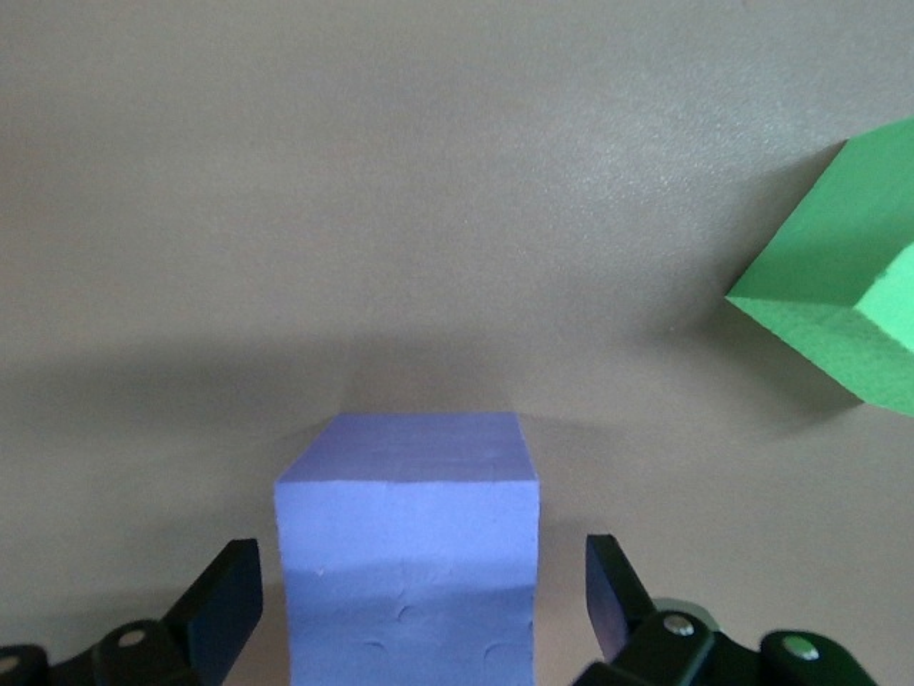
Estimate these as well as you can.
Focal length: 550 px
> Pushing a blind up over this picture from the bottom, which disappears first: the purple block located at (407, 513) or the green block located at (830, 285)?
The purple block.
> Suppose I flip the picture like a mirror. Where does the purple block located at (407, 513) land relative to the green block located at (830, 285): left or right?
Right.
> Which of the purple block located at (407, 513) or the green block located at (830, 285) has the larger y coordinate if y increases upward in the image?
The green block.
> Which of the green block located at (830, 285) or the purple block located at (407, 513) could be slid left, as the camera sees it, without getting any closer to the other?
The purple block.
